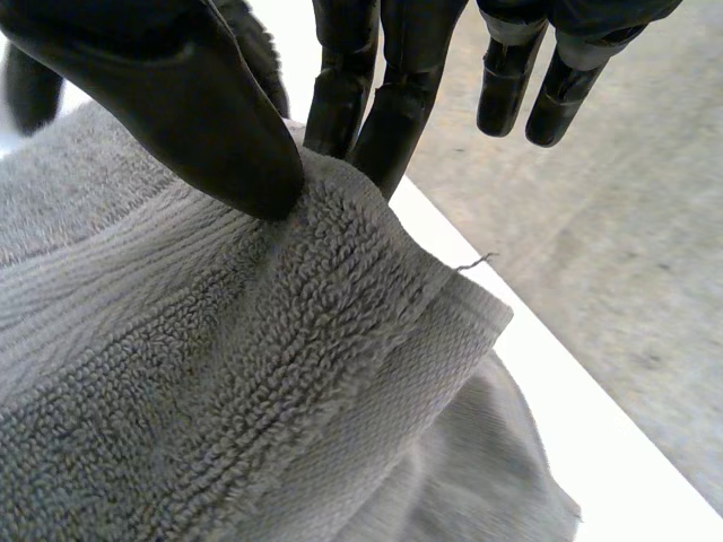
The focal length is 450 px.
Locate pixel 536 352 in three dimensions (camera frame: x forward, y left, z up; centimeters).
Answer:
(56.4, -22.7, -10.9)

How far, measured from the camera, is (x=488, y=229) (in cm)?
72.2

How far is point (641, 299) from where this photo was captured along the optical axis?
0.581m

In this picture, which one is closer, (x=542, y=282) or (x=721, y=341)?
(x=721, y=341)

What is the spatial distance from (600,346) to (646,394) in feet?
0.261

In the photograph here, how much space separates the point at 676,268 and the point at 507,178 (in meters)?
0.261

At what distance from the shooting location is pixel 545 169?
2.180ft

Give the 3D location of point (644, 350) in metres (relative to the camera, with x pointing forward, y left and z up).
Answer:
(0.578, -0.376, -0.109)

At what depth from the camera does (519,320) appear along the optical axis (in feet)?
2.011

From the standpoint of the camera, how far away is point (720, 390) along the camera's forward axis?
20.74 inches

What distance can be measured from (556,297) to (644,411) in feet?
0.600

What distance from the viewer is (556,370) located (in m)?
0.561

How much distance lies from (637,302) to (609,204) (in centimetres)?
13.6

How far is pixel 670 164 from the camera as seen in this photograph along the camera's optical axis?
1.840 feet

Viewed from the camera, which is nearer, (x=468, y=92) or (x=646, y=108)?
(x=646, y=108)

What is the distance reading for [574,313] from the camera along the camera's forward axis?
635mm

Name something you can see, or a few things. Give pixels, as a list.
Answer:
- towel (238, 385)

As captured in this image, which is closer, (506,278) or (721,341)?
(721,341)
